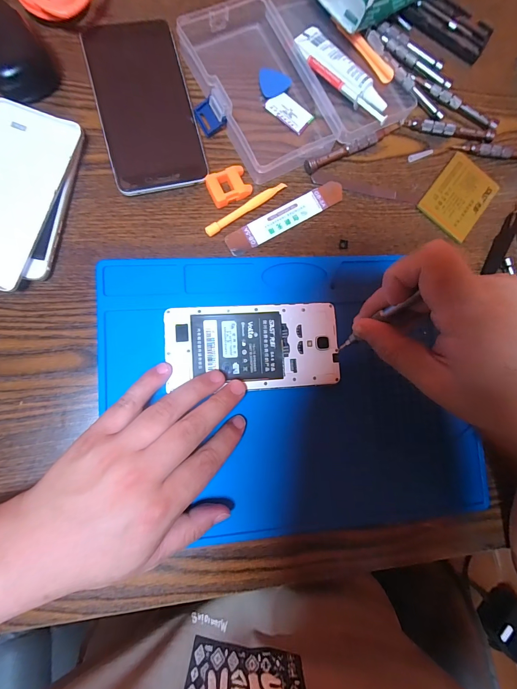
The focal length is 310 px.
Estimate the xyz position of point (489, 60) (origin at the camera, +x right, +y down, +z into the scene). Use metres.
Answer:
(0.239, -0.294, 0.325)

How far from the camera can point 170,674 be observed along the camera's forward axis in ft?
0.734

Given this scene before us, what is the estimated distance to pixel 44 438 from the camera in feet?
0.786

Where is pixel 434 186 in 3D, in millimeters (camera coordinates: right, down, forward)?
(168, -150, 300)

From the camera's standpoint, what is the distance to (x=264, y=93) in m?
0.286

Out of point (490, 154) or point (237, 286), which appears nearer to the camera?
point (237, 286)

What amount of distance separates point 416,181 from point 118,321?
302mm

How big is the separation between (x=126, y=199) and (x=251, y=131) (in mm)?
128

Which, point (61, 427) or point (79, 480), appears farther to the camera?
point (61, 427)

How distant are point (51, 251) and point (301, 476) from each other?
10.65 inches

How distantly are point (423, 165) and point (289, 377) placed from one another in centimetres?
24.5

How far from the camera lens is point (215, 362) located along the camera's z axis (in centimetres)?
25.4

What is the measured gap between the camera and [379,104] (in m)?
0.283

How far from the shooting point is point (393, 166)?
11.82 inches

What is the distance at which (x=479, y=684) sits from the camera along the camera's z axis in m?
0.428

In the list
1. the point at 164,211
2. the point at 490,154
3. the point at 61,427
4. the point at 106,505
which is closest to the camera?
the point at 106,505

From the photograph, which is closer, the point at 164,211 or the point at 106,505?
the point at 106,505

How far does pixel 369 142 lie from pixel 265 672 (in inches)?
17.95

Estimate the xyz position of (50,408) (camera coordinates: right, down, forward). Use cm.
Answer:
(-16.1, 5.0, 24.3)

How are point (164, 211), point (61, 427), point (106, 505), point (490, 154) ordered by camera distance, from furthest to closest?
point (490, 154)
point (164, 211)
point (61, 427)
point (106, 505)

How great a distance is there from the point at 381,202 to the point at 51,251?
28.7 cm

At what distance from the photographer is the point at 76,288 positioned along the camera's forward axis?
25.5cm

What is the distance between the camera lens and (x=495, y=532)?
10.88 inches
